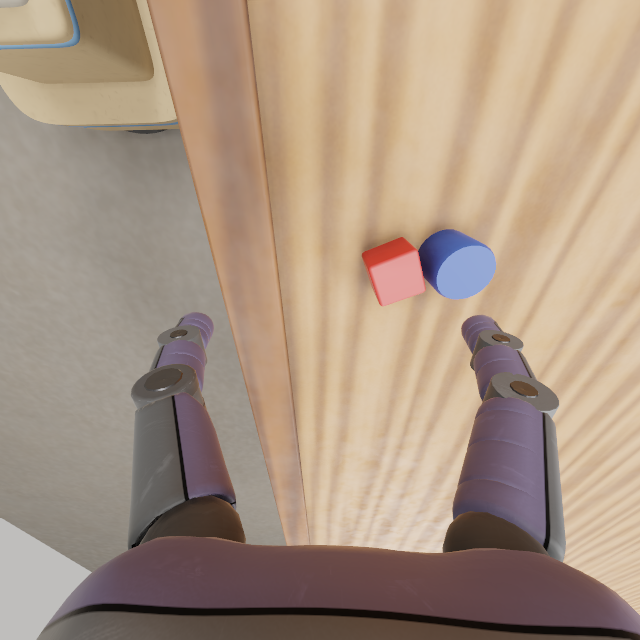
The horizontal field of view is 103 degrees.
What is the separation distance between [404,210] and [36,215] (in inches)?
58.30

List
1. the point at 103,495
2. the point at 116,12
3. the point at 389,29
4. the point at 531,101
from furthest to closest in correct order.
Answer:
the point at 103,495 > the point at 116,12 > the point at 531,101 > the point at 389,29

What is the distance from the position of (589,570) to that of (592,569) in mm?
13

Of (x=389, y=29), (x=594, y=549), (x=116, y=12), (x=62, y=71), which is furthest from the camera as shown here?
(x=594, y=549)

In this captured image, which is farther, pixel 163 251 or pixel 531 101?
pixel 163 251

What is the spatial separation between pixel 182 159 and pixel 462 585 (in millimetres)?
1209

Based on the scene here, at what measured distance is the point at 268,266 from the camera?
0.28 meters

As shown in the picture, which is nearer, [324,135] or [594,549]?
[324,135]

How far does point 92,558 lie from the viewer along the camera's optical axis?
3.18 metres

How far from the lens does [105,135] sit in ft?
2.91

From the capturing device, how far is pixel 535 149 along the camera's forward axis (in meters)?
0.24

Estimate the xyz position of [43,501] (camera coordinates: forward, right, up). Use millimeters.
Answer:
(2345, -2564, -1683)

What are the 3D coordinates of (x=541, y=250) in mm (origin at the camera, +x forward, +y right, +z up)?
(291, 255, 80)

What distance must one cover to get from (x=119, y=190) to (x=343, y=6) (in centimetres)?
115.1

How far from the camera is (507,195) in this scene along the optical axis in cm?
26.0

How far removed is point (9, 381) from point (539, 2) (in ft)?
8.19

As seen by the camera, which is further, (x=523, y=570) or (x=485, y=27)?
(x=485, y=27)

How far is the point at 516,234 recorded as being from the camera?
0.28m

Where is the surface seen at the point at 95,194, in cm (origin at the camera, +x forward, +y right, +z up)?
(98.5, -87.4, 48.9)

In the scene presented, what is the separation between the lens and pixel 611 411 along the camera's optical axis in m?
0.45

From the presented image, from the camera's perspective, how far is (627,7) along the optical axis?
19.1 cm

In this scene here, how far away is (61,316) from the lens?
1.28 metres

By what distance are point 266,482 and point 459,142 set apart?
260.5 cm
